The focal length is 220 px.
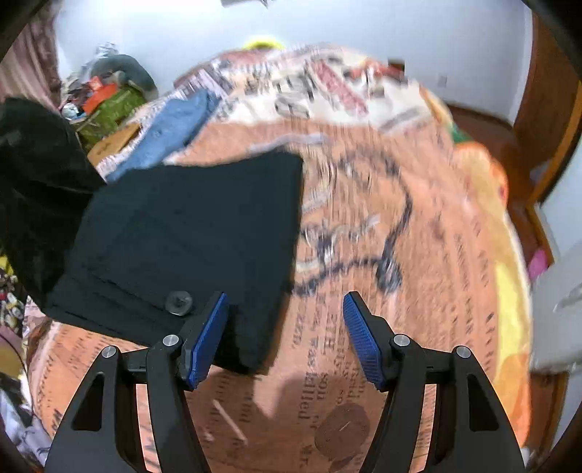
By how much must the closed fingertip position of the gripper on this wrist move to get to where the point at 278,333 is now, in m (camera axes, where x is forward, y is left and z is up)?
(0.001, 0.005, -0.020)

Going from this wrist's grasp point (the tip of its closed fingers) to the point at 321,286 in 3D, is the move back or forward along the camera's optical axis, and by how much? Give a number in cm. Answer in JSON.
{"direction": "forward", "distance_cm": 2.3}

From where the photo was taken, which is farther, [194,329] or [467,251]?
[467,251]

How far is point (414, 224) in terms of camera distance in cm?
19.9

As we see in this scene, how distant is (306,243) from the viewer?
17.5 cm

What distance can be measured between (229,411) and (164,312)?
79mm

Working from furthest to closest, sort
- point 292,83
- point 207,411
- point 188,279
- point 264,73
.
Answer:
1. point 264,73
2. point 292,83
3. point 188,279
4. point 207,411

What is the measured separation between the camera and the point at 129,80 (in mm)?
1014

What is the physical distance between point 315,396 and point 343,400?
0.057ft

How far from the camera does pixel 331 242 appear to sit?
6.89 inches

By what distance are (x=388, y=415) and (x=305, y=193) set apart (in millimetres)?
195

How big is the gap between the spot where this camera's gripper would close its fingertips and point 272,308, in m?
0.01

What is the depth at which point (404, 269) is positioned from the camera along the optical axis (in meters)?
0.16

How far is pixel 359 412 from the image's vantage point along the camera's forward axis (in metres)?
0.10

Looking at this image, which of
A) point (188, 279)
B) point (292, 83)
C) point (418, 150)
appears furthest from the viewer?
point (292, 83)

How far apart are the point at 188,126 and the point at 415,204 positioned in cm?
43.8

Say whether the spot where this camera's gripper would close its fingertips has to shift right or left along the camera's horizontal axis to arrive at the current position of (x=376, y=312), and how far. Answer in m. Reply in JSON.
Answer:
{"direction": "right", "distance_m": 0.064}

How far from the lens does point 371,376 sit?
0.223ft

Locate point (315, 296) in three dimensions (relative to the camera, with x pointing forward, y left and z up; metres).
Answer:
(0.147, -0.021, -0.037)

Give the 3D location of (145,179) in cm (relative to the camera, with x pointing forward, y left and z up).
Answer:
(22.9, 17.0, 7.6)

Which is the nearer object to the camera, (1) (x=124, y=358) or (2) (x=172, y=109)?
(1) (x=124, y=358)

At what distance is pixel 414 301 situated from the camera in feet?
0.50

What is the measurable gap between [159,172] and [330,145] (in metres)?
0.21

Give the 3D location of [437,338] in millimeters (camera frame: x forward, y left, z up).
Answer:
(141, -126, -80)

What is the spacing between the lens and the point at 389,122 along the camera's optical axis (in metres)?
0.29

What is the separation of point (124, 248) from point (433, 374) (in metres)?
0.24
